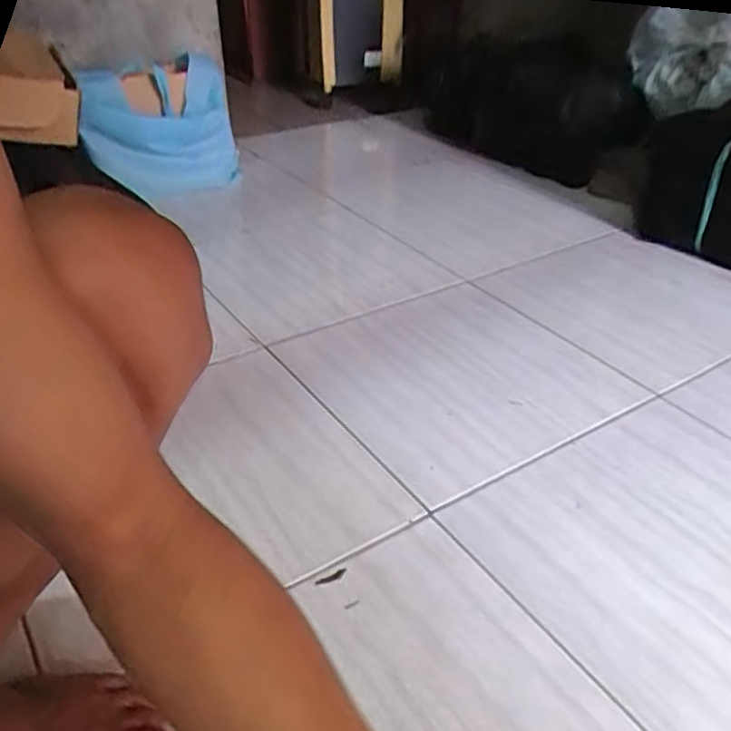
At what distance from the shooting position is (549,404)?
2.979ft

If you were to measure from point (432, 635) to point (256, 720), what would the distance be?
35.9 centimetres

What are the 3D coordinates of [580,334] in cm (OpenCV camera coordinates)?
(33.0, -4.8, 104.1)

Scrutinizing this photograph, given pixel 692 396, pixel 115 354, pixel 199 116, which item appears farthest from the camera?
pixel 199 116

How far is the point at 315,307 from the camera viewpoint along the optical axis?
108.0cm

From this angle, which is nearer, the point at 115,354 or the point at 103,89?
the point at 115,354

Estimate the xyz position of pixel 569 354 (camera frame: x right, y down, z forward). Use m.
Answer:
(0.303, -0.017, 1.011)

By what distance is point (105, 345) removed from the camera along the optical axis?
31.4 centimetres

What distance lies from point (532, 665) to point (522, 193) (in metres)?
1.072

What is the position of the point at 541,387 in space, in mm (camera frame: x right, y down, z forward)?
(246, 31, 948)

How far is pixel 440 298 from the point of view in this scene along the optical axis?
111.6 centimetres

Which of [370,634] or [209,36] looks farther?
[209,36]

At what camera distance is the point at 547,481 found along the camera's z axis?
783 mm

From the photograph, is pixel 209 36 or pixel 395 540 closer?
pixel 395 540

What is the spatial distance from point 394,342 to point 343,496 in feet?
1.026

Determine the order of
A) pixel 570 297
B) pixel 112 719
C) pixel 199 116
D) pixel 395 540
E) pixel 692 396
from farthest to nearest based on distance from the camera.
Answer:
pixel 199 116
pixel 570 297
pixel 692 396
pixel 395 540
pixel 112 719

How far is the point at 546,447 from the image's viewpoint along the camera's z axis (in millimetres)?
831

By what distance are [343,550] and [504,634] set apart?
18.0 cm

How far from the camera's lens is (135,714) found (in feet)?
1.793

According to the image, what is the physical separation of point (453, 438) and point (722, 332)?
493 mm

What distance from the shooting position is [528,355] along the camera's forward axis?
1.004 metres

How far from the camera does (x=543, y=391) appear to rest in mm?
937

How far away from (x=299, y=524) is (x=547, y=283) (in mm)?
648
